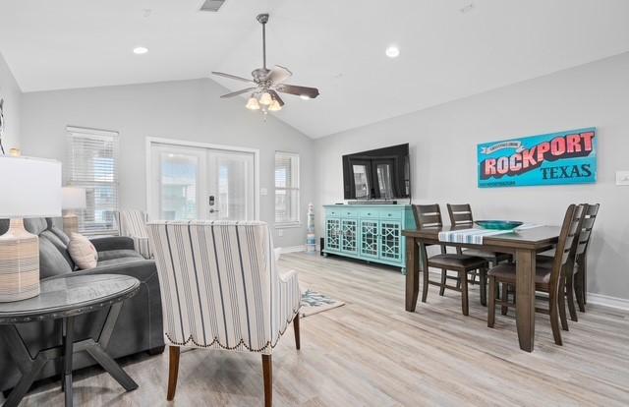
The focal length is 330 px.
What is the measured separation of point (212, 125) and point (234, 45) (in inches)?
66.3

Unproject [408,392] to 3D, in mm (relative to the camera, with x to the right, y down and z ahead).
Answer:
(509, 1026, 1812)

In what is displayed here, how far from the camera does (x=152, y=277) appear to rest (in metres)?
2.19

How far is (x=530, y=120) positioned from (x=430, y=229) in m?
1.93

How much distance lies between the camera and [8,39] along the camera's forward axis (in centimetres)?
274

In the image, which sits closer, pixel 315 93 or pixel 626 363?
pixel 626 363

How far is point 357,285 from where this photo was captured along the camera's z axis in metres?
4.10

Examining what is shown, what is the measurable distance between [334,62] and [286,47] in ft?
2.12

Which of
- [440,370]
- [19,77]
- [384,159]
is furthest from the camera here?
[384,159]

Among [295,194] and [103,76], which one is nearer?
[103,76]

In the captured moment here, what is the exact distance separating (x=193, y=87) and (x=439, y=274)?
4.74m

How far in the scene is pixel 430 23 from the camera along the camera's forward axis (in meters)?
3.33

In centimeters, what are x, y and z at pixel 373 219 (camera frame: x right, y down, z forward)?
(92, 25, 515)

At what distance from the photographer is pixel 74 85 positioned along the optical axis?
4.24 meters

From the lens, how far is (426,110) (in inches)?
191

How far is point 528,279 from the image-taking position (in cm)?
226

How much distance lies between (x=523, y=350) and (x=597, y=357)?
1.43 feet

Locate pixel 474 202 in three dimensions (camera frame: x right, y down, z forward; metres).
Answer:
(2.05, -0.02, 4.30)

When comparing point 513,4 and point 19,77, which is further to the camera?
point 19,77

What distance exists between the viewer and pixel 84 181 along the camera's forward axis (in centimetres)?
450

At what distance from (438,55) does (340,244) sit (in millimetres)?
3241

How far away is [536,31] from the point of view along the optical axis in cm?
314

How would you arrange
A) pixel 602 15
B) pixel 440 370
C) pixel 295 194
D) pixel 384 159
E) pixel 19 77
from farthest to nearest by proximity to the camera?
pixel 295 194 → pixel 384 159 → pixel 19 77 → pixel 602 15 → pixel 440 370
